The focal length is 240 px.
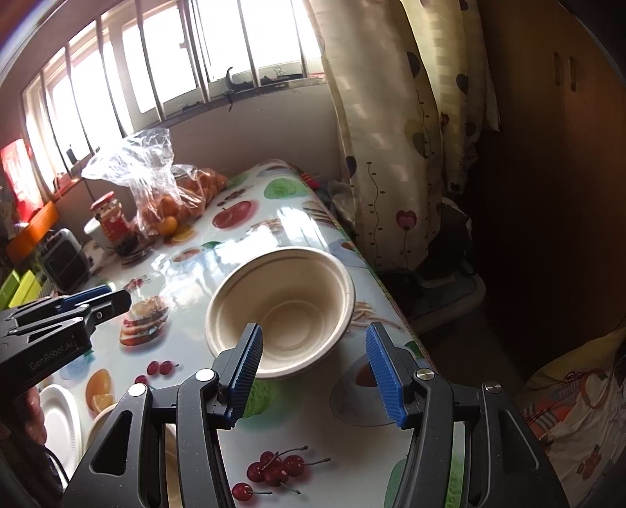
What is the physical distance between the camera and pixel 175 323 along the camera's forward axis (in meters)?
0.258

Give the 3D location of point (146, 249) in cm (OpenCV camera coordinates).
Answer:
(-33.8, -3.5, 40.7)

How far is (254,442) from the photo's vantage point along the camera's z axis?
0.153m

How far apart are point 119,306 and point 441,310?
66.4cm

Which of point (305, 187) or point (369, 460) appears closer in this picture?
point (369, 460)

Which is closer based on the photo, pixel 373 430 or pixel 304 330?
pixel 373 430

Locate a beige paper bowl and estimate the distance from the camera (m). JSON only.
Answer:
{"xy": [282, 308], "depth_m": 0.241}

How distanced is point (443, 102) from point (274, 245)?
0.643 m

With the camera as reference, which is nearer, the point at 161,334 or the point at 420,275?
the point at 161,334

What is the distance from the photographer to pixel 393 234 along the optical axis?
1.491ft

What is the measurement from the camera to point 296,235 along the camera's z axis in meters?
0.329

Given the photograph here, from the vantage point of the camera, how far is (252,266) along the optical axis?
0.235 meters

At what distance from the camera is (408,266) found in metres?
0.468

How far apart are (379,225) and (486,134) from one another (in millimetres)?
534

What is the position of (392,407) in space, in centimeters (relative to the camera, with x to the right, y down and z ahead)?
(2.9, 5.1, 7.4)

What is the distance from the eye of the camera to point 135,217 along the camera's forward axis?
44.9 centimetres

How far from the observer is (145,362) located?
219mm

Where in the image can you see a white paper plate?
(58,422)

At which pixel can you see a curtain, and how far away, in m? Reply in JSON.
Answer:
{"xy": [383, 136], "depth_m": 0.373}

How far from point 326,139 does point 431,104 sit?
347mm
